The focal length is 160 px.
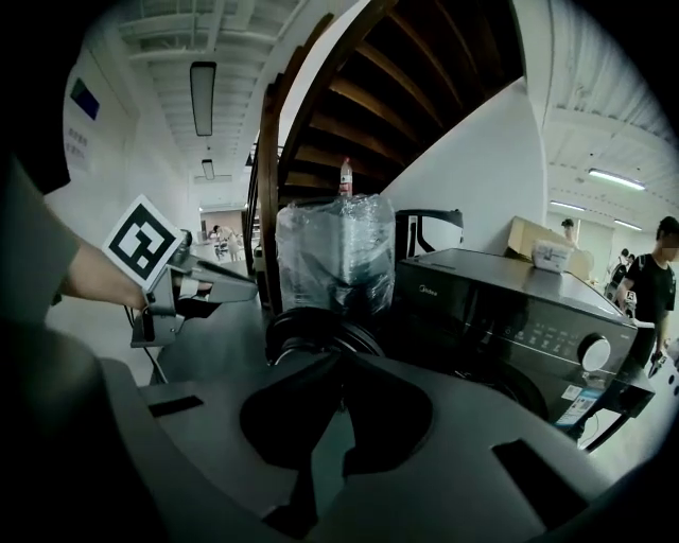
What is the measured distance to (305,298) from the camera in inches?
33.02

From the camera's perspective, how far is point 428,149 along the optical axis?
1.306 m

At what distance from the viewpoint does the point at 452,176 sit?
1233 millimetres

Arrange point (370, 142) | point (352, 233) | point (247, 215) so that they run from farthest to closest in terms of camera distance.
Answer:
1. point (247, 215)
2. point (370, 142)
3. point (352, 233)

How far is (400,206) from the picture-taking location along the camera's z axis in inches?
68.62

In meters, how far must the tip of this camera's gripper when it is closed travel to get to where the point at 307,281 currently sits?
0.719

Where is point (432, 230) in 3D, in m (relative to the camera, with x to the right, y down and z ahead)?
(0.685, -0.321, 1.103)

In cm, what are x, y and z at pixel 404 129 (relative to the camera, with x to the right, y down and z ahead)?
(55.3, -126.6, 108.2)

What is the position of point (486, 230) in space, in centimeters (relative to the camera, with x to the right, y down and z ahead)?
(130.7, -38.4, 113.6)

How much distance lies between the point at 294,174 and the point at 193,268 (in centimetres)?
146.0

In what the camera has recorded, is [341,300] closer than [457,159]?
Yes

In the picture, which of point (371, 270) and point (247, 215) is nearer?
point (371, 270)

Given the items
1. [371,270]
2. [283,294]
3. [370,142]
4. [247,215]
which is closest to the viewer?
[371,270]

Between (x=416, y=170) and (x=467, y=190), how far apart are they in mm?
590

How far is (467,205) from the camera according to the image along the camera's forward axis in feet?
3.967

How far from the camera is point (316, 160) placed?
1152mm

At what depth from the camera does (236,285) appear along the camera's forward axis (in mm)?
173

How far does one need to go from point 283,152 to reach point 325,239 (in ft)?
3.184

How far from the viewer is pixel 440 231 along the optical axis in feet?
3.533

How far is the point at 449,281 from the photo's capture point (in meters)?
0.310

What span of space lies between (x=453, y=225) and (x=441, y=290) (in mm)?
1037

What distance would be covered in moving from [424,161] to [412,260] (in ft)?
5.373

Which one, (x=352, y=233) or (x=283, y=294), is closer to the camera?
(x=352, y=233)

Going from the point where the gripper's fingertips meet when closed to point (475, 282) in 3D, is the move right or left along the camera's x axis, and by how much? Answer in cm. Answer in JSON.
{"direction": "right", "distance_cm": 27.2}

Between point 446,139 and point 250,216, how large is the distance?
262.7 cm

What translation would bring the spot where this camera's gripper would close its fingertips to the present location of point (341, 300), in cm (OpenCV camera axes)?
(0.2, 7.8, 63.9)

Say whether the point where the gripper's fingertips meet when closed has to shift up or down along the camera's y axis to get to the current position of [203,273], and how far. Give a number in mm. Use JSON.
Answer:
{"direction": "up", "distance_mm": 53}
